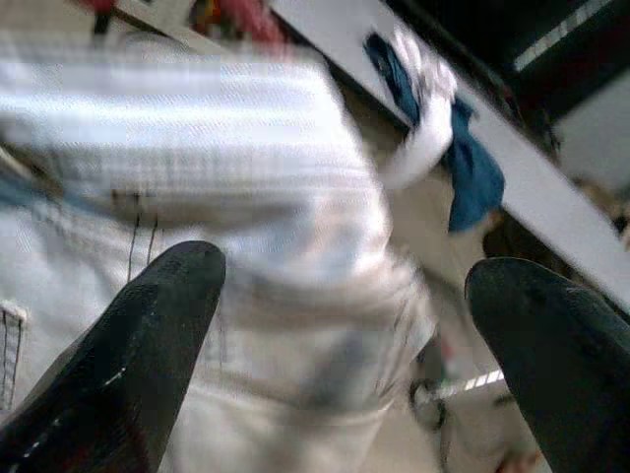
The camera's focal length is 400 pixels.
The image puts the spot at pixel [433, 101] at a depth of 799 millimeters.
Given the spot at pixel [382, 70] and the spot at pixel [559, 306], the farther one from the lens is the spot at pixel [382, 70].
The spot at pixel [511, 289] is at a depth of 85 millimeters.
In this image, the depth of the spot at pixel [164, 344] is roughly 68 millimeters.
The z-distance from the camera to the spot at pixel [536, 315] is 76 millimeters.
In this image, the depth of the spot at pixel [435, 122] is roughly 777 millimeters.
